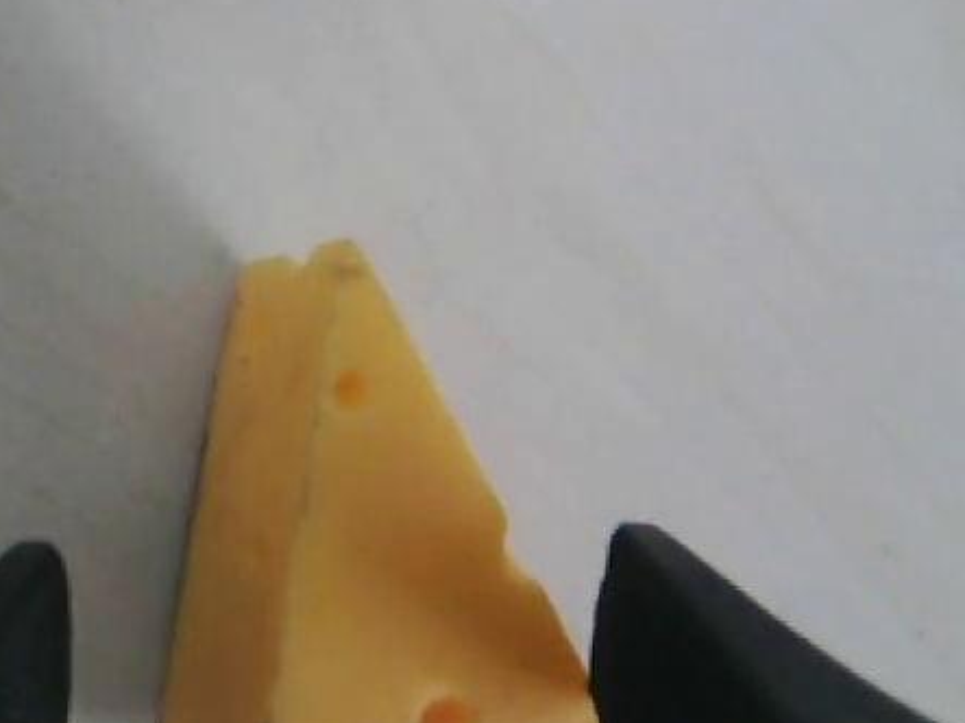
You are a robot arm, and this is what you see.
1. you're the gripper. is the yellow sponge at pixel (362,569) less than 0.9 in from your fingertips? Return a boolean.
true
